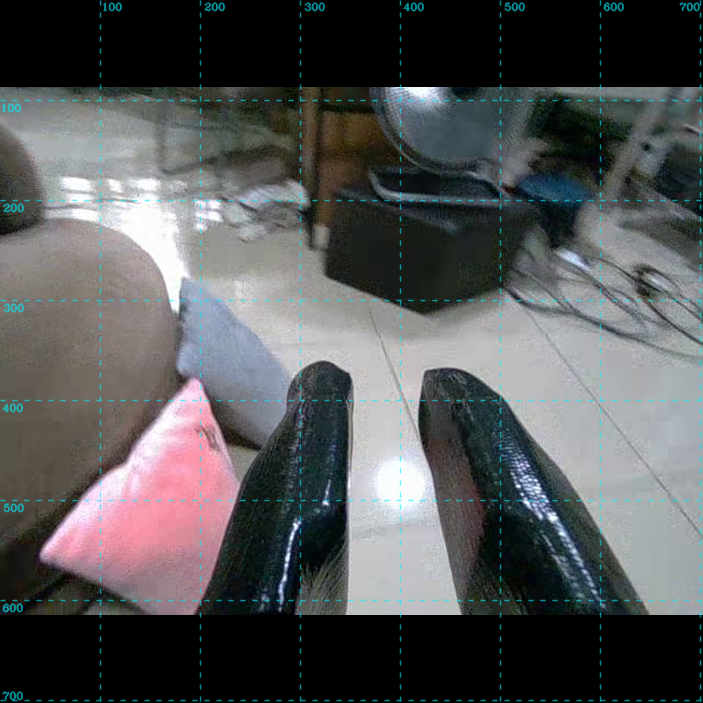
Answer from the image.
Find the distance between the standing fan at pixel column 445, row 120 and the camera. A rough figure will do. 42 in
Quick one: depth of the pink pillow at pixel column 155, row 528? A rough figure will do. 21 in
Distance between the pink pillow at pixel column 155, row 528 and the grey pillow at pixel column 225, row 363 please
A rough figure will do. 11 in
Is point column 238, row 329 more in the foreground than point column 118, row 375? no
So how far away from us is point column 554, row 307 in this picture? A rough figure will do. 54 in
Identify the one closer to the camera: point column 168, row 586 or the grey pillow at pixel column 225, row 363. point column 168, row 586
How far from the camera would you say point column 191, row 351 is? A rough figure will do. 28 in
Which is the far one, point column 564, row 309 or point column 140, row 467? point column 564, row 309
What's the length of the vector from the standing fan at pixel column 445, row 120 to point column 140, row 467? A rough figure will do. 39 in
